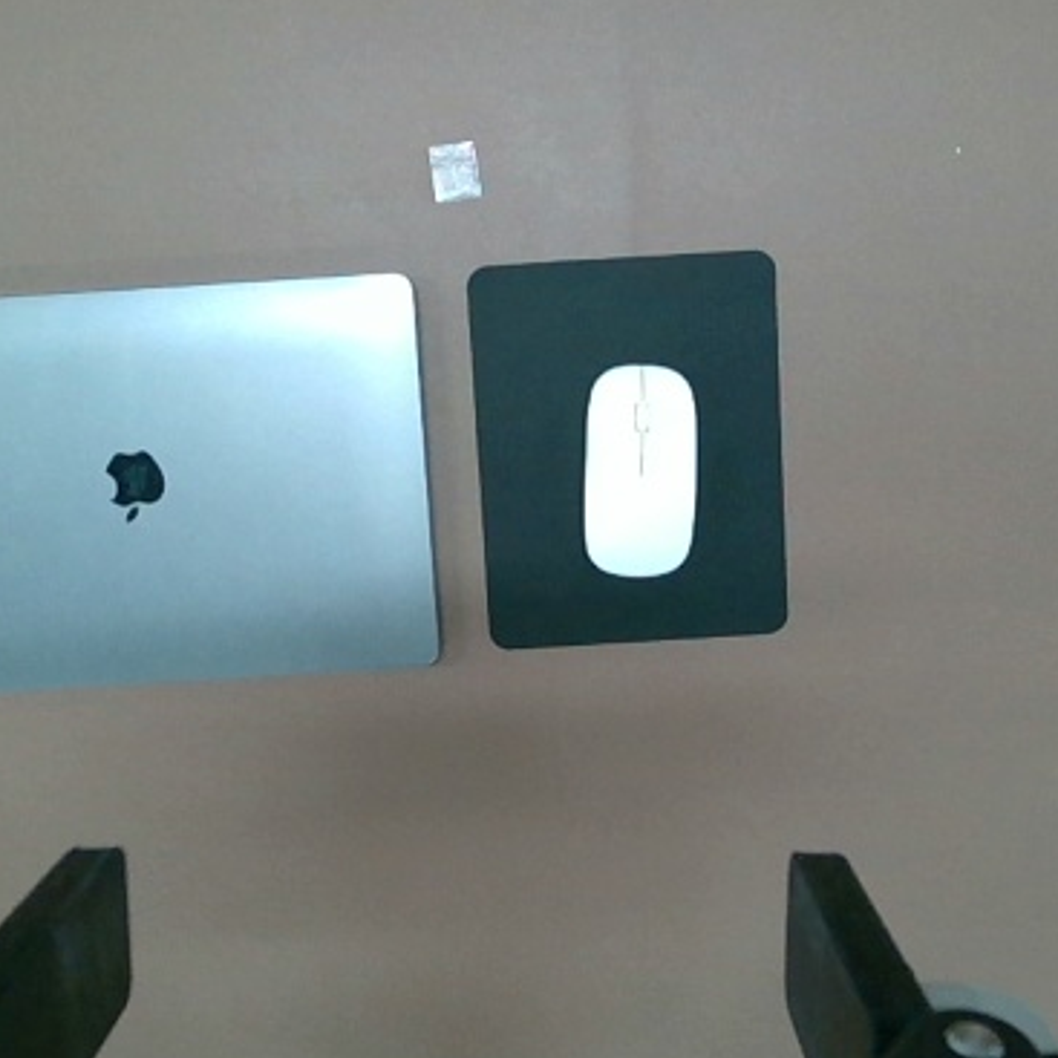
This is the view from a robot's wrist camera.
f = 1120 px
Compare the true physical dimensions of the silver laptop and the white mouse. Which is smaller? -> white mouse
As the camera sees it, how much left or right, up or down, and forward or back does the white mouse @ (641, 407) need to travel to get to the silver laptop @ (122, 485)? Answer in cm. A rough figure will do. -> left by 28, down by 4, back by 0
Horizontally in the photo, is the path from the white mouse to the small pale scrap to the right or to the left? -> left
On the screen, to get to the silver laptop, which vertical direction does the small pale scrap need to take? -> down
